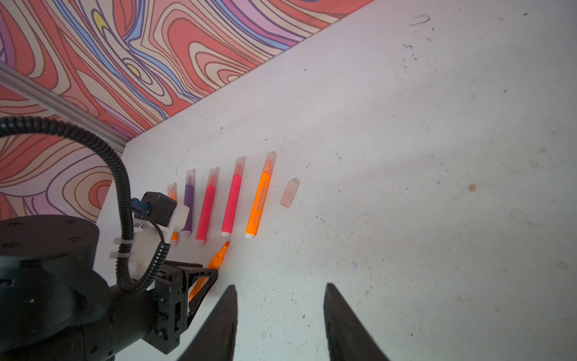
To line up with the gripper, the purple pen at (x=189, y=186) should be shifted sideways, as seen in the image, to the right.
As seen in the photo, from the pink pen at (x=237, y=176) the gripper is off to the right.
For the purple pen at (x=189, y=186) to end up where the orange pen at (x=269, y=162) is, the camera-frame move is 17 cm right, 4 cm up and 7 cm back.
